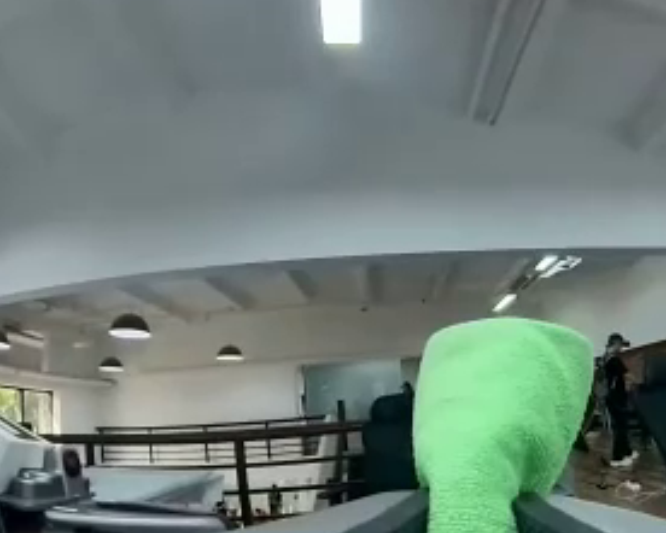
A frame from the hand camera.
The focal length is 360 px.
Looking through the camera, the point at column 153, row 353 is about 663cm away.
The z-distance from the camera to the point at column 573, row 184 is 259cm.
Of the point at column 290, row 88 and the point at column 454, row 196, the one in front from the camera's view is the point at column 454, row 196.
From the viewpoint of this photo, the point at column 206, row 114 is 325cm away.
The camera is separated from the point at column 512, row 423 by 9cm.
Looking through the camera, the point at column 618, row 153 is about 265cm away.
